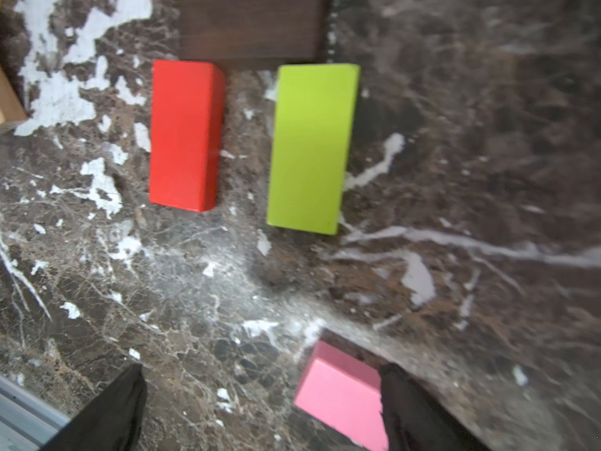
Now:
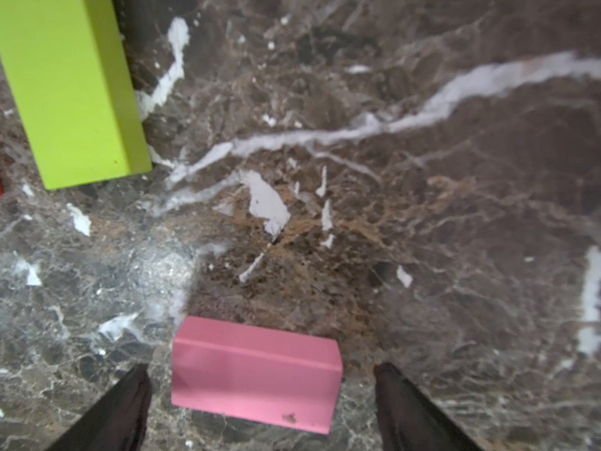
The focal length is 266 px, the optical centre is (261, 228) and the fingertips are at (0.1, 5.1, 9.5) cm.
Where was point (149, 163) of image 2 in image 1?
[336, 224]
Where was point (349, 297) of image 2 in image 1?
[463, 374]
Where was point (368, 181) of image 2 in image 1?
[513, 292]
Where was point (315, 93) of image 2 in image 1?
[490, 215]
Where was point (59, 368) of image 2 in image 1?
[198, 340]
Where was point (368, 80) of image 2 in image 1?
[539, 219]
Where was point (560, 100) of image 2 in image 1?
out of view
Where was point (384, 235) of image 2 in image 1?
[513, 337]
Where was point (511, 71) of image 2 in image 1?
out of view
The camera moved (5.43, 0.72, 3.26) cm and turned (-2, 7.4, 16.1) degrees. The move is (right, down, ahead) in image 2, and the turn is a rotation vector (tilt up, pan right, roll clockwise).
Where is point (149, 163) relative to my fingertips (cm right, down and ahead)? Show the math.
Match in image 1: (336, 224)
Lens distortion: small
Without the rotation = (336, 224) rotated by (2, -7.4, -16.1) degrees = (295, 200)
Disparity in x = 295 - 149 = 146 px
Pixels from centre = 295 - 261 = 34 px
Depth = (focal length * move right - pixels from centre * move ahead) / disparity = (266 * 5.43 - 34 * 3.26) / 146 = (1444.38 - 110.84) / 146 = 1333.54 / 146 = 9.1 cm
Right of the camera = (x - centre x) * depth / focal length = (149 - 261) * 9.1 / 266 = -3.8 cm
Down from the camera = (y - centre y) * depth / focal length = (163 - 228) * 9.1 / 266 = -2.2 cm
Offset = (right, down, depth) - fingertips = (-3.8, -2.2, 9.1) - (0.1, 5.1, 9.5) = (-3.9, -7.3, -0.4) cm
Between the fingers? no
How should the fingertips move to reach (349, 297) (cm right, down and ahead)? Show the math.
Match in image 1: (463, 374)
Lens distortion: small
Without the rotation = (463, 374) rotated by (2, -7.4, -16.1) degrees = (438, 299)
Disparity in x = 438 - 349 = 89 px
Pixels from centre = 438 - 261 = 177 px
Depth = (focal length * move right - pixels from centre * move ahead) / disparity = (266 * 5.43 - 177 * 3.26) / 89 = (1444.38 - 577.02) / 89 = 867.36 / 89 = 9.7 cm
Right of the camera = (x - centre x) * depth / focal length = (349 - 261) * 9.7 / 266 = 3.2 cm
Down from the camera = (y - centre y) * depth / focal length = (297 - 228) * 9.7 / 266 = 2.5 cm
Offset = (right, down, depth) - fingertips = (3.2, 2.5, 9.7) - (0.1, 5.1, 9.5) = (3.1, -2.6, 0.2) cm
Between the fingers? no
